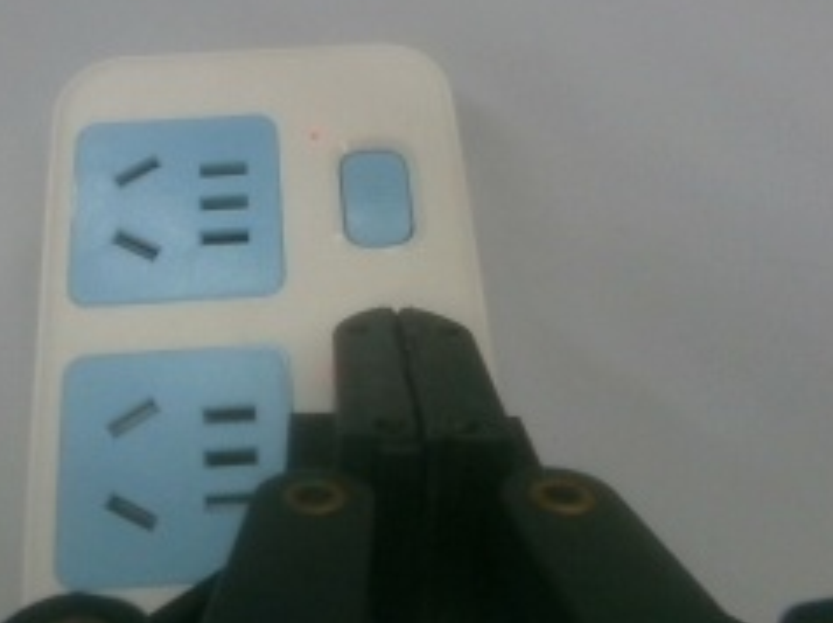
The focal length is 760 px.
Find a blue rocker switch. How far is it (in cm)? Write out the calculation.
Pixel: (376, 197)
Edges: (341, 197), (411, 197)
Size in pixels = 411 - 341 = 70 px
True size ≈ 1.2 cm
Distance = focal length · true size / size in pixels = 760 · 1.2 / 70 = 13.0 cm
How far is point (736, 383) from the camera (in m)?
0.146
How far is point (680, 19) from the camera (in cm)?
17.6
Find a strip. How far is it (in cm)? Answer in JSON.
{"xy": [253, 253], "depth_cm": 12.3}
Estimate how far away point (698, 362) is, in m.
0.148
